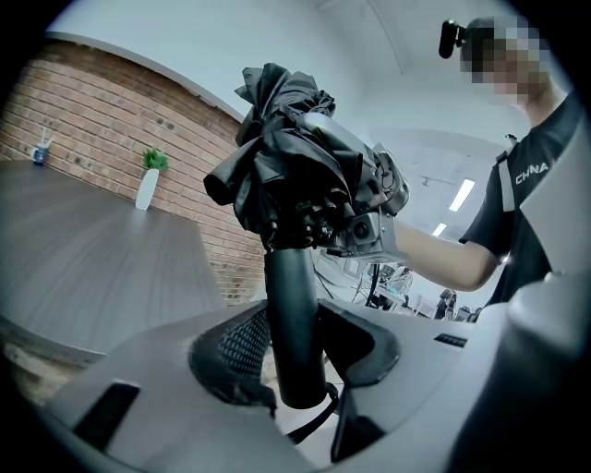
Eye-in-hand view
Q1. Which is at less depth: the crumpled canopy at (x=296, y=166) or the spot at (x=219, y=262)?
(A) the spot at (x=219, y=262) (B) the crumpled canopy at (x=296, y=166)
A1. (B)

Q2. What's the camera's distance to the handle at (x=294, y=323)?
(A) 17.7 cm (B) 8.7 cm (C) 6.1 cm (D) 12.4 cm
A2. (B)

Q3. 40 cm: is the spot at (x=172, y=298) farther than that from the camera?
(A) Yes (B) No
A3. (B)

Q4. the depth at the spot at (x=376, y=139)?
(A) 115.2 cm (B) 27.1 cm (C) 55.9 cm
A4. (A)

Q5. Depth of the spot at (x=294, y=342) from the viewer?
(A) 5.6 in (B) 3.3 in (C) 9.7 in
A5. (B)

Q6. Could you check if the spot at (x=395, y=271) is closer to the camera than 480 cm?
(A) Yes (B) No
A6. (A)

